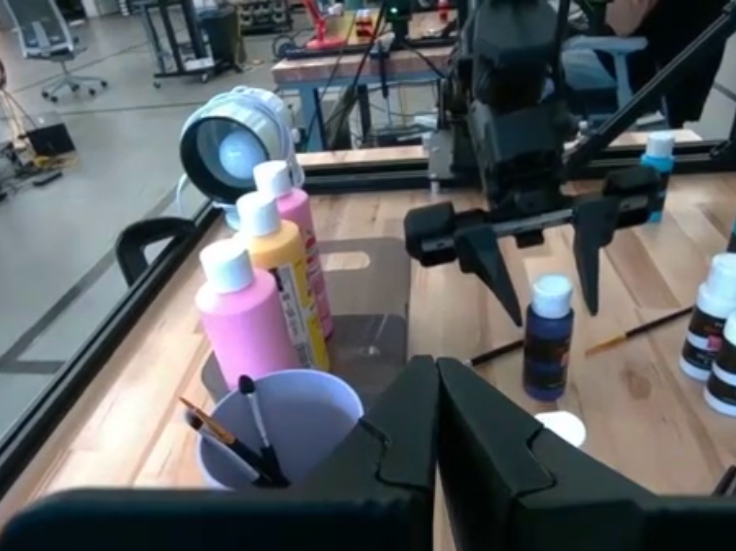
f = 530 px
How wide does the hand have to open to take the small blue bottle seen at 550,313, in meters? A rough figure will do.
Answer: Approximately 0.03 meters.
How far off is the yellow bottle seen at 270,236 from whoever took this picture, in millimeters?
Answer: Approximately 376 millimeters.
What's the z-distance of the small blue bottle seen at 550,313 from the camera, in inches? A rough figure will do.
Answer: Approximately 15 inches.
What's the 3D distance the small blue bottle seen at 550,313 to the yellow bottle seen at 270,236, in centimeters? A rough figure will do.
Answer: Approximately 20 centimeters.
